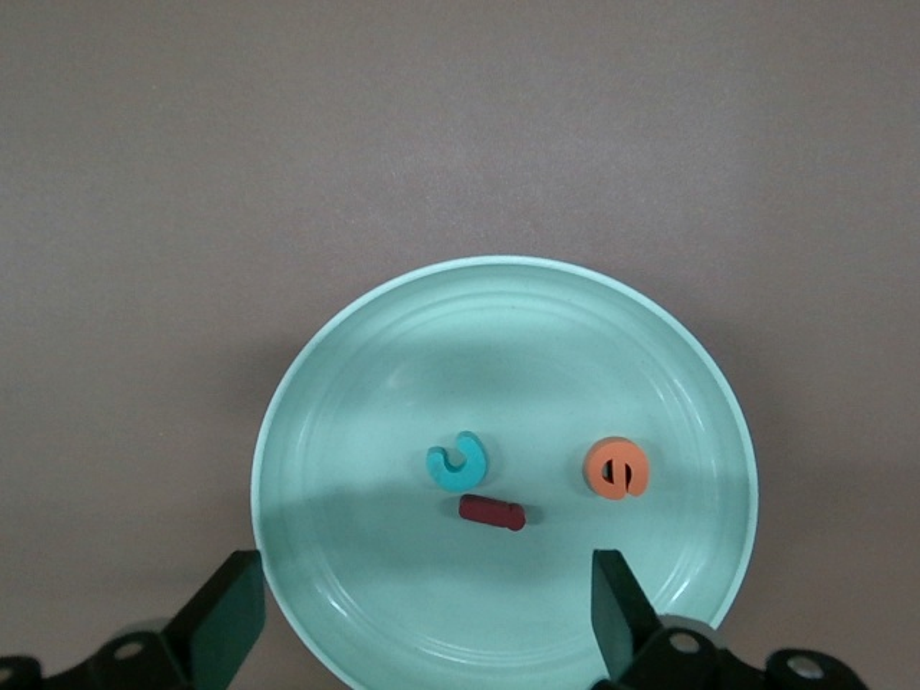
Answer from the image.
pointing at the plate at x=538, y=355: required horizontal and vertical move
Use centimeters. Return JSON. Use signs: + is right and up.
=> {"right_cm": 4.1, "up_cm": 5.4}
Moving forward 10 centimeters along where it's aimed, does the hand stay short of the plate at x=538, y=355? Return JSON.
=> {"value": false}
